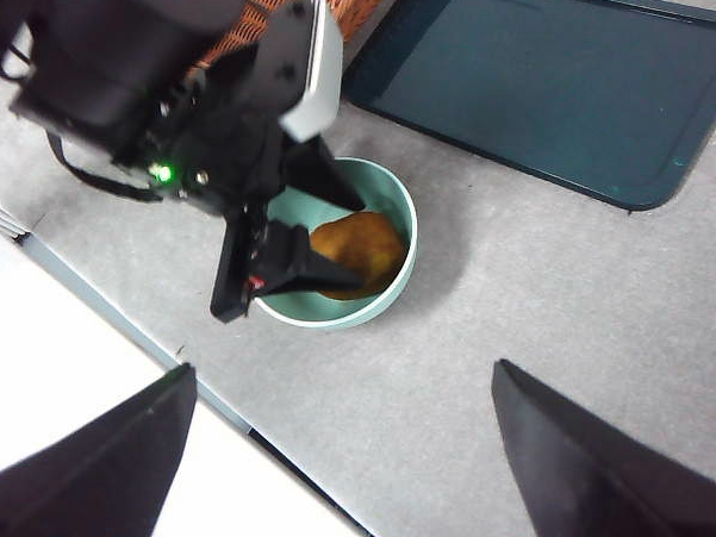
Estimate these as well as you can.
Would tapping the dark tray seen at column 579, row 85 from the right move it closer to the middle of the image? yes
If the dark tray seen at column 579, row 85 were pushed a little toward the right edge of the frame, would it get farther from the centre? yes
